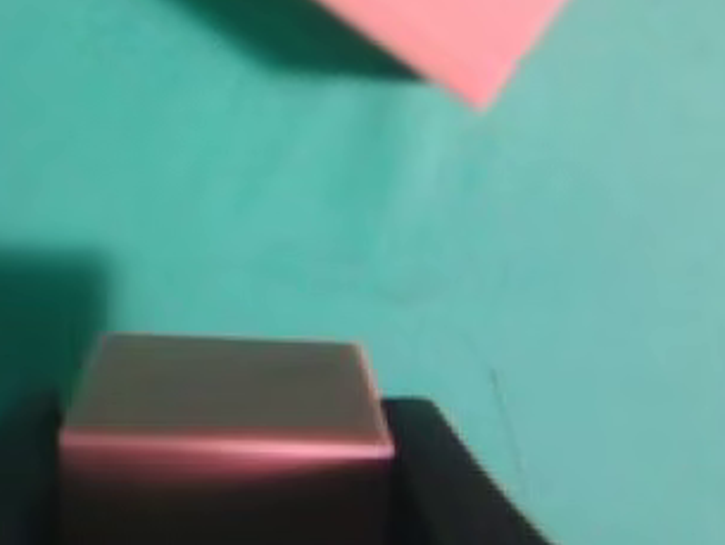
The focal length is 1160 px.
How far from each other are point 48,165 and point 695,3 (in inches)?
3.63

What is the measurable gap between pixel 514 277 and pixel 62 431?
0.267 feet

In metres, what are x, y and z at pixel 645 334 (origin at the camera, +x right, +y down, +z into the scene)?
(0.039, 0.008, 0.173)

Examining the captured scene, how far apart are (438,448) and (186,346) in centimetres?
3.6

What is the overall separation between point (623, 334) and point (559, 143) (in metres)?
0.029

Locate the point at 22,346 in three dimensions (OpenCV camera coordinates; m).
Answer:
(-0.050, 0.011, 0.171)

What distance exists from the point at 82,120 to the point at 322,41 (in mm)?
36

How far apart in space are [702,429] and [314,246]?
0.060 metres

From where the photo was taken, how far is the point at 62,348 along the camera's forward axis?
0.561 ft

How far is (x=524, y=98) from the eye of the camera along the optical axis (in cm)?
16.4

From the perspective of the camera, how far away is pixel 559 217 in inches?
6.63

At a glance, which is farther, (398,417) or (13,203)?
(13,203)

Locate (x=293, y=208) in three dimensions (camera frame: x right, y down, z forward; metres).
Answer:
(-0.010, -0.009, 0.167)

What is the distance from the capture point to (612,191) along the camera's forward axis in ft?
0.550

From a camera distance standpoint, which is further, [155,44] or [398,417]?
[155,44]

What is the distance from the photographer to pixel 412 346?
173 millimetres

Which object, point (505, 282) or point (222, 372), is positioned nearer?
point (222, 372)

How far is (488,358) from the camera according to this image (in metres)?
0.173

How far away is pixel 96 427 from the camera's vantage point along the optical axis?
108 mm

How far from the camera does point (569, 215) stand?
16.8cm

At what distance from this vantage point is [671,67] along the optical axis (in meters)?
0.163
